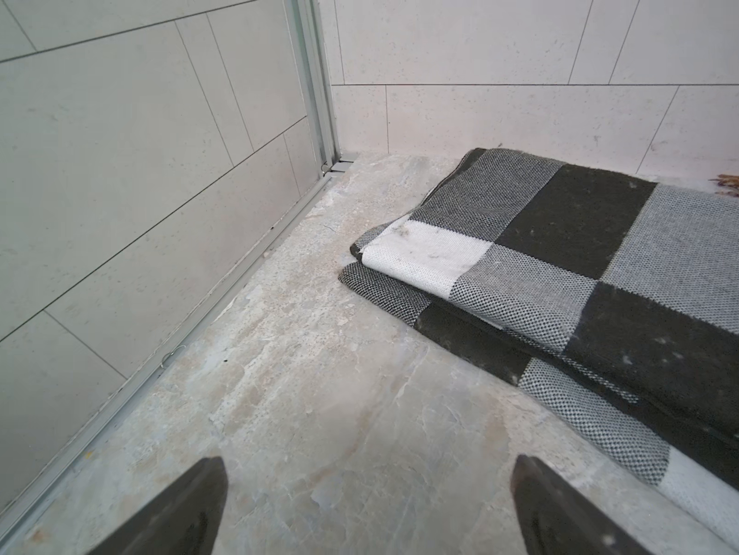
### Compared with the spot at pixel (448, 385), is the spot at pixel (206, 288) farther from the camera? True or false?
True.

### What's the camera depth reading for the spot at pixel (589, 276)? No need to be exact.
20 centimetres.

### Order the spot at pixel (125, 202) and the spot at pixel (22, 183) by distance to the camera: which is closest?
The spot at pixel (22, 183).

### How far is the spot at pixel (646, 491) from where the picture was taken? No need to be exact.
14 centimetres.

### I want to know how far the spot at pixel (312, 327) is from the camera. No need to be exact.
23 centimetres.

### Using depth, how far is the spot at pixel (646, 491) from the spot at pixel (22, 183)? No need to be exact.
38 centimetres.

